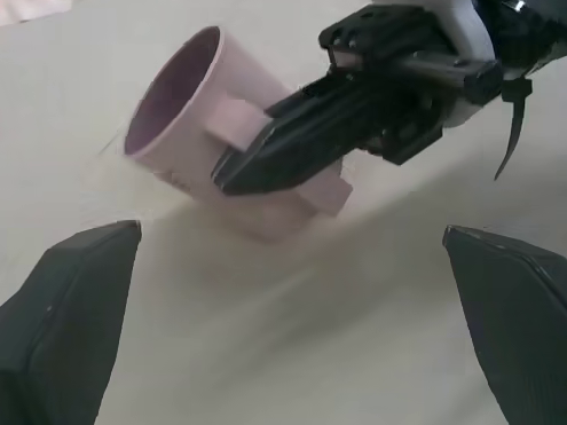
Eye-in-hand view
Check whether the camera can see a mug.
yes

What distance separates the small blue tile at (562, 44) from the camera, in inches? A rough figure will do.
no small blue tile in this image

